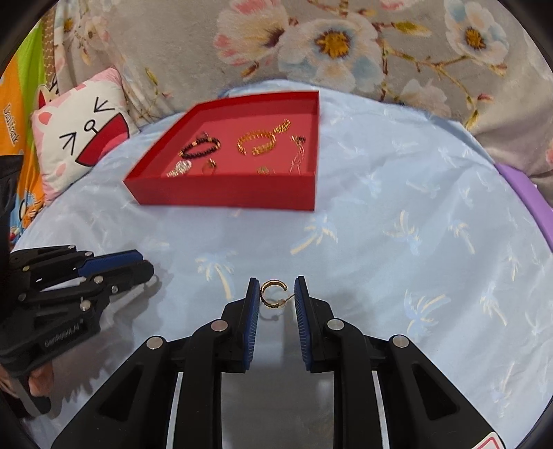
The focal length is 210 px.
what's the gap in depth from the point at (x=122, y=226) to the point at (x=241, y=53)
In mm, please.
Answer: 112
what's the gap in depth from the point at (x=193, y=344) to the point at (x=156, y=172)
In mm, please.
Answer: 215
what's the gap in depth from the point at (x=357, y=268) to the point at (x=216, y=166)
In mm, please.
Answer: 118
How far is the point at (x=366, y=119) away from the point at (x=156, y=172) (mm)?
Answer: 355
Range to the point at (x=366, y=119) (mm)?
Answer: 309
